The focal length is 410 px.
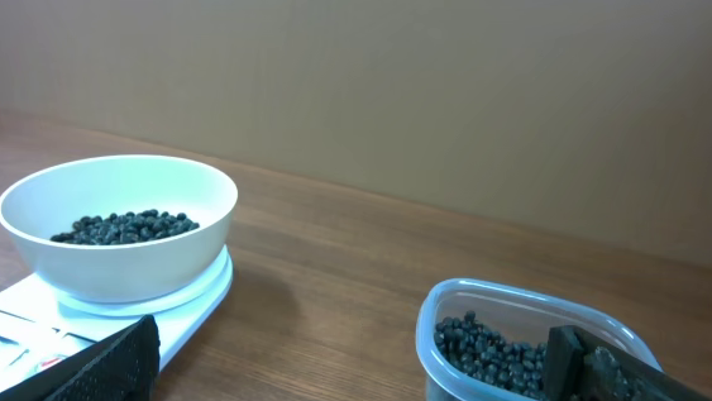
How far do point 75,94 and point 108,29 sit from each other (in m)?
0.144

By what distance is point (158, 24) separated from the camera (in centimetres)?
62.0

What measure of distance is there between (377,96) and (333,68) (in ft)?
0.244

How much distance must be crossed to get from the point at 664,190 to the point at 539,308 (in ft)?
1.156

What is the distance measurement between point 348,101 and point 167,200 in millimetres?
296

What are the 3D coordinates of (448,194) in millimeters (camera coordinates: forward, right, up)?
(613, 138, 10)

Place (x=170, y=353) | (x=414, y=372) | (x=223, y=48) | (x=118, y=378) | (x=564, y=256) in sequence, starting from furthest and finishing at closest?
1. (x=223, y=48)
2. (x=564, y=256)
3. (x=414, y=372)
4. (x=170, y=353)
5. (x=118, y=378)

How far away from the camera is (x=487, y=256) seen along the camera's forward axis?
0.516 m

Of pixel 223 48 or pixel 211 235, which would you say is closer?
pixel 211 235

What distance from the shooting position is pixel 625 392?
0.232ft

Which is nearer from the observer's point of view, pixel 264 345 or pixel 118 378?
pixel 118 378

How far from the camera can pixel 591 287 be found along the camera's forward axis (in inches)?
18.95

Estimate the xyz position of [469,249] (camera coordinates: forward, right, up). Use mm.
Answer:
(527, 147, -63)

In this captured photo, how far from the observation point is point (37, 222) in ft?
1.068

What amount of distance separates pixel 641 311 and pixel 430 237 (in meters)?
0.249

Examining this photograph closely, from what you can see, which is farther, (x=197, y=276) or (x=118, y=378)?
(x=197, y=276)

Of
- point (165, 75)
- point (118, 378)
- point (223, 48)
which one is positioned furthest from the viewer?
point (165, 75)

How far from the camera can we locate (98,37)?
2.147ft

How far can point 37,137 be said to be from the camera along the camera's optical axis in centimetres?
66.9

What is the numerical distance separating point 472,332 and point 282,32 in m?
0.472

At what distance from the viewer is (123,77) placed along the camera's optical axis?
67.2 centimetres

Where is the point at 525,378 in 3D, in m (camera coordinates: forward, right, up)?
(0.272, 0.113, -0.119)

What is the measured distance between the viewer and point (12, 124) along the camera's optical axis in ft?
2.300
